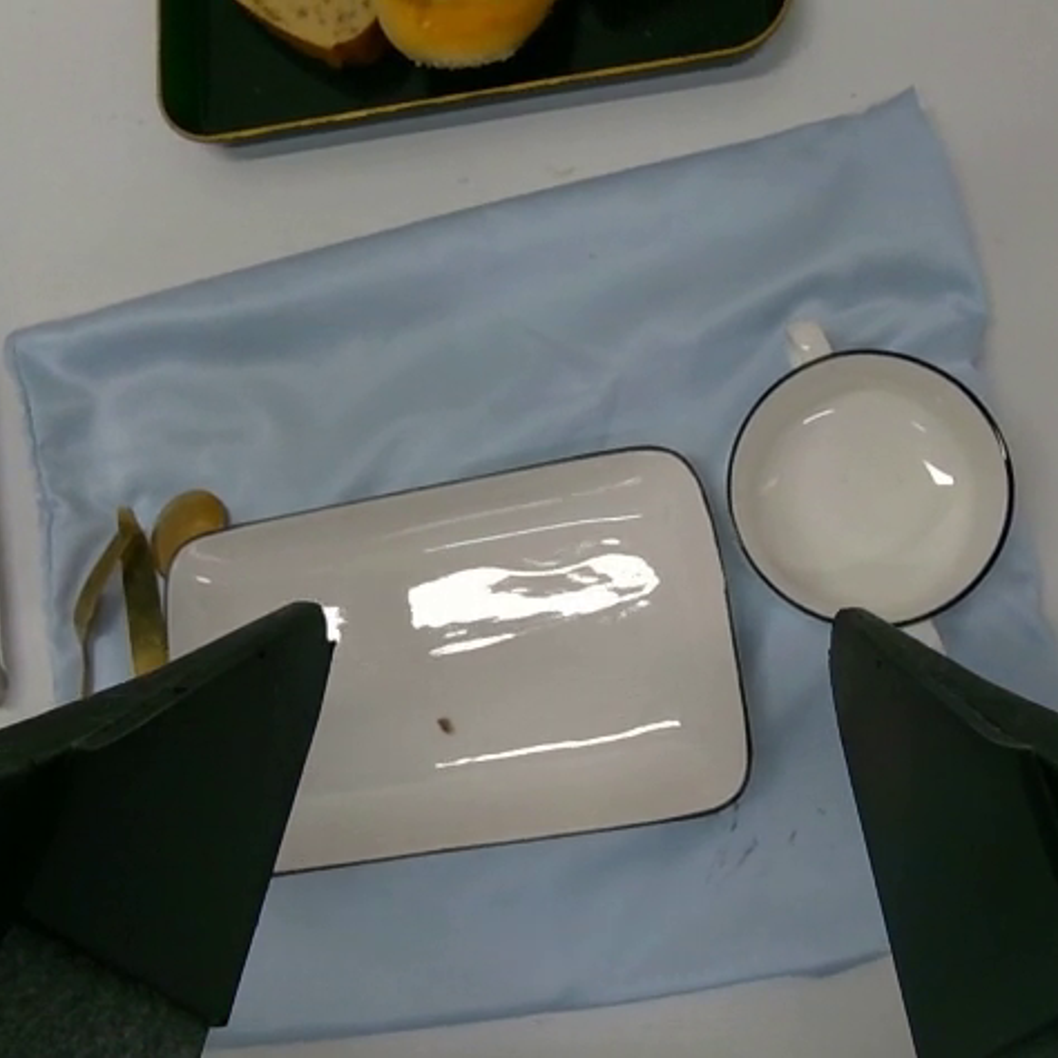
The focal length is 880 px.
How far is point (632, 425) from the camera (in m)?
0.397
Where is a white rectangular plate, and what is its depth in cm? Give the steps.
Position in the image: (532, 684)
Edges: (423, 489), (493, 841)
Size in pixels = √((493 − 423)² + (841 − 489)²) = 359 px
Actual size ≈ 15.4 cm
Depth = focal length × actual size / size in pixels = 880 × 15.4 / 359 = 37.7 cm
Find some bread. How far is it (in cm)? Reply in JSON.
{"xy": [329, 21], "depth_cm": 41.8}
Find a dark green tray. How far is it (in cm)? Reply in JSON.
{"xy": [235, 85], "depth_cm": 45.0}
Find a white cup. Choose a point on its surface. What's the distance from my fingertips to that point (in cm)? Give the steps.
Where the fingertips would meet: at (574, 628), depth ≈ 14.9 cm
White cup: at (869, 472), depth ≈ 37.1 cm
Forward = object depth − fingertip depth = 37.1 − 14.9 = 22.2 cm
Right of the fingertips ≈ 11.6 cm
Down from the fingertips ≈ -3.8 cm
Total distance = √(forward² + right² + down²) = √(22.2² + 11.6² + (-3.8)²) = 25.3 cm
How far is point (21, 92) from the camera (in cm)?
47.5
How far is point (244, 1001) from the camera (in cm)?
39.7
